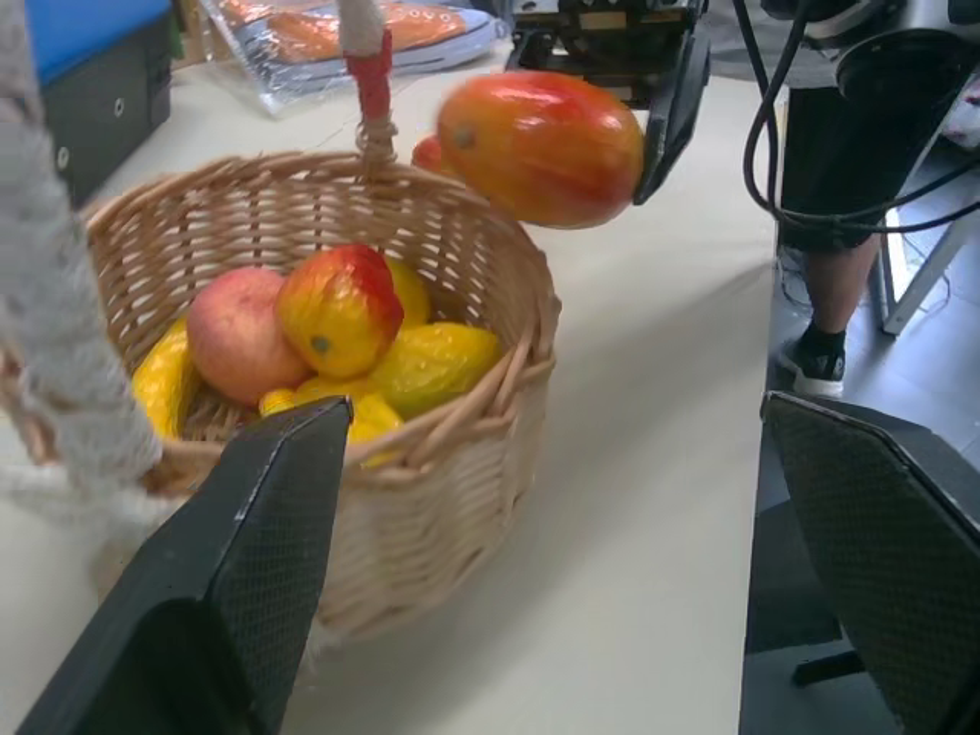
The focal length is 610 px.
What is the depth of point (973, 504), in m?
0.062
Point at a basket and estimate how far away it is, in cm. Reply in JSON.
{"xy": [423, 516], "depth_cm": 17.8}
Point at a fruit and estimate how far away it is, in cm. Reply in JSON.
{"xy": [545, 144], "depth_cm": 20.5}
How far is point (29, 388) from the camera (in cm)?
12.1
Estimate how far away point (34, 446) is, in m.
0.149
